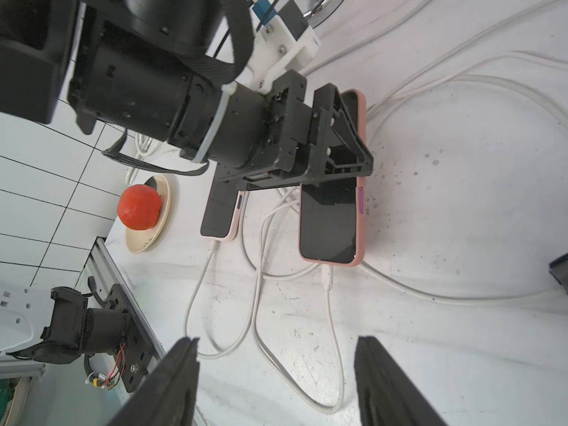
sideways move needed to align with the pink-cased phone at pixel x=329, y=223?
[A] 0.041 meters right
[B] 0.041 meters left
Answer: [A]
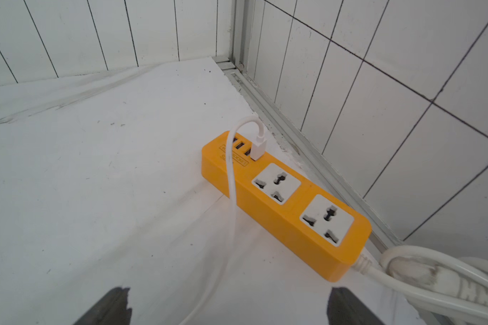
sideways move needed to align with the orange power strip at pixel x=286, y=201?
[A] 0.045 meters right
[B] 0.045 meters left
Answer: [A]
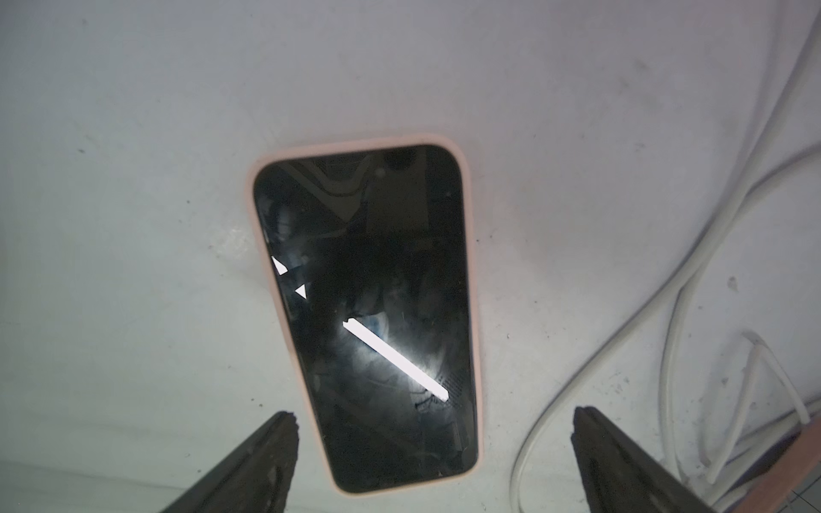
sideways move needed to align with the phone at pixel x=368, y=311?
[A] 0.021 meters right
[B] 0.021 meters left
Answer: [B]
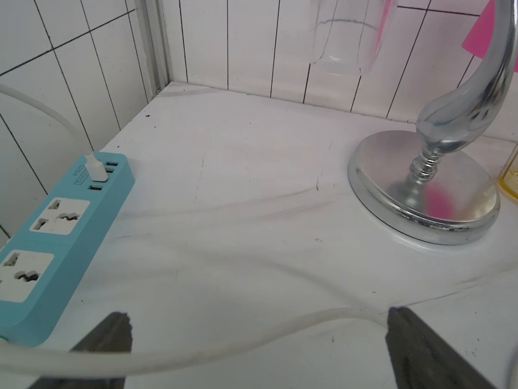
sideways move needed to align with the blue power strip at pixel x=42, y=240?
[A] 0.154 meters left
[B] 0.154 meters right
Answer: [A]
